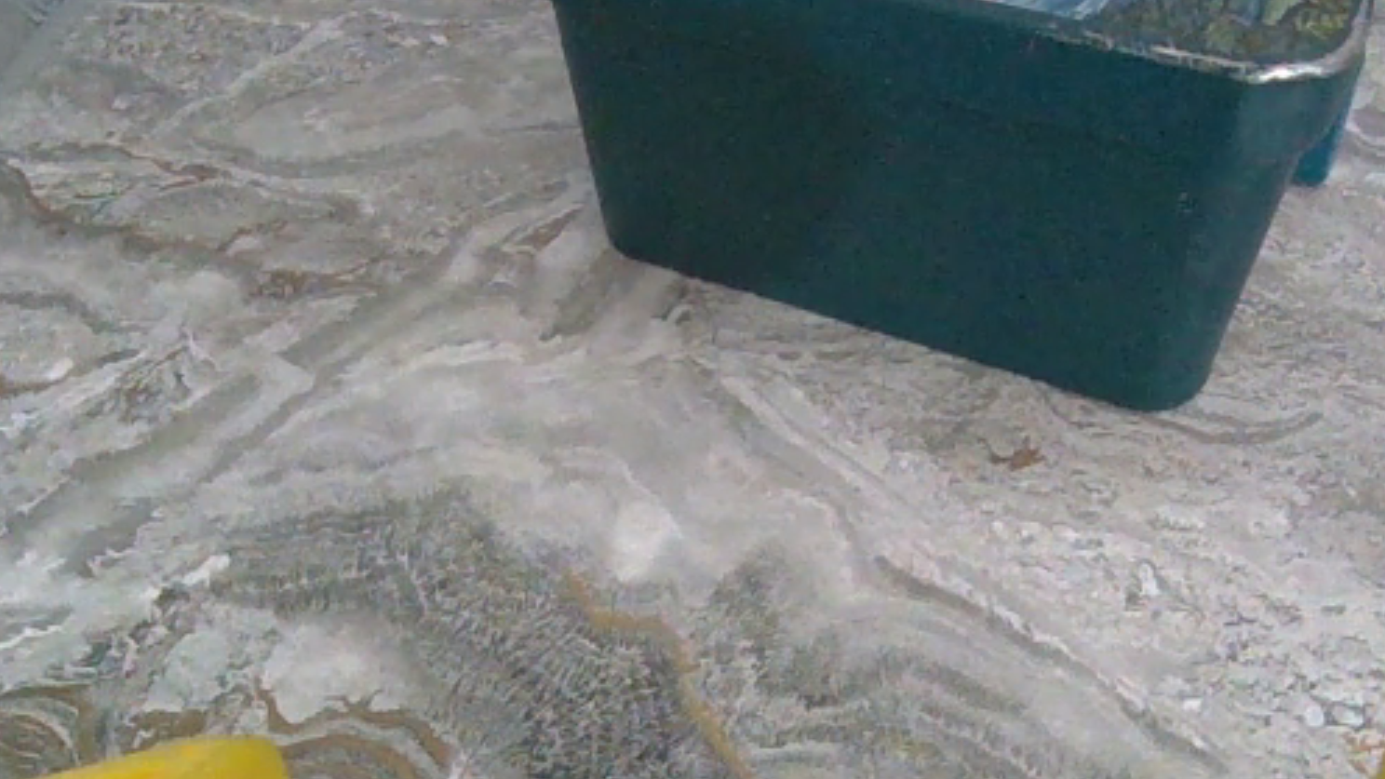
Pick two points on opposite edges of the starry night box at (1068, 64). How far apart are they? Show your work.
Actual span ≈ 12.1 cm
Edges: (571, 64), (1358, 64)
Apparent span = 1358 - 571 = 787 px
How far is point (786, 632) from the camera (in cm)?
17.3
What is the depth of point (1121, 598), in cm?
17.4
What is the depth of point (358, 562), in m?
0.183
